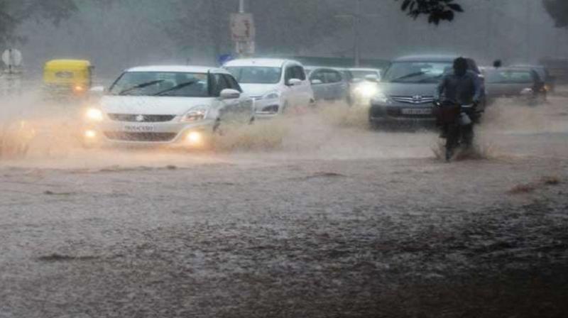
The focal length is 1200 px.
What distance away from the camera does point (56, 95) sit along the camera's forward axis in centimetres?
3609

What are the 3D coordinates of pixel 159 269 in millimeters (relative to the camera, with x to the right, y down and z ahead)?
(-927, 821, 8953)

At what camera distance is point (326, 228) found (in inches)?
438

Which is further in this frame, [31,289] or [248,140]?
[248,140]

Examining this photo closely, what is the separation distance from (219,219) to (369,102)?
15.2m

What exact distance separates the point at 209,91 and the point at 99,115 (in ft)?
6.92

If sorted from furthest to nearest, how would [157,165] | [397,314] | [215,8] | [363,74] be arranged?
[215,8]
[363,74]
[157,165]
[397,314]

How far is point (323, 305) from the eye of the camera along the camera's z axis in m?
7.85

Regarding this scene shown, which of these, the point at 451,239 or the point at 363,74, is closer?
the point at 451,239

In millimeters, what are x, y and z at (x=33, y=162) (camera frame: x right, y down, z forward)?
(-3622, 56, 17375)

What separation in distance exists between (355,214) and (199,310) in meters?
4.70

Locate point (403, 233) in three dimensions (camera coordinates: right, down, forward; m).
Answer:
(1.09, 0.67, 10.92)

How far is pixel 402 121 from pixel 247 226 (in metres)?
14.6

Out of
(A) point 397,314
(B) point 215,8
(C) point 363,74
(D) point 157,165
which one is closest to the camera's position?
(A) point 397,314

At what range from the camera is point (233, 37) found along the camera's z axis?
3978cm

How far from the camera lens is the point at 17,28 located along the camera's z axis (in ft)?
261

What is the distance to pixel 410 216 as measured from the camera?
1202 cm

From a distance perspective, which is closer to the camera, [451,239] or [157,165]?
[451,239]

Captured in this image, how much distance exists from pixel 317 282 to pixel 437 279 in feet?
2.97

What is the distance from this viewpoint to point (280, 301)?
7.99 metres

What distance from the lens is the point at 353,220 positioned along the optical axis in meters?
11.7

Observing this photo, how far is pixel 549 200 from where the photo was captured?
44.5 feet

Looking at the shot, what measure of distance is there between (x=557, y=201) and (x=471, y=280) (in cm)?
509
